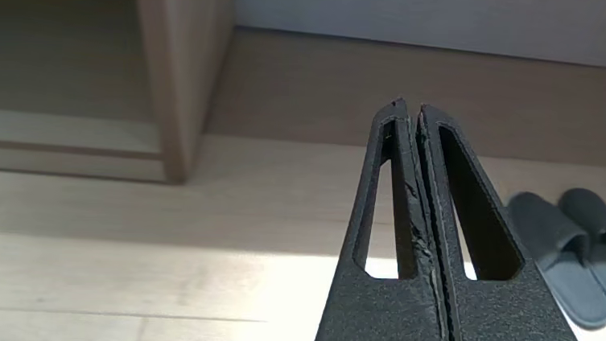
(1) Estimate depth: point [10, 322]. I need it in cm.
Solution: around 78.8 centimetres
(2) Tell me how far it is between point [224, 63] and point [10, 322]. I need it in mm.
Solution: around 653 millimetres
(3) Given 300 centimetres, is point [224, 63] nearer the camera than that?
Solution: yes
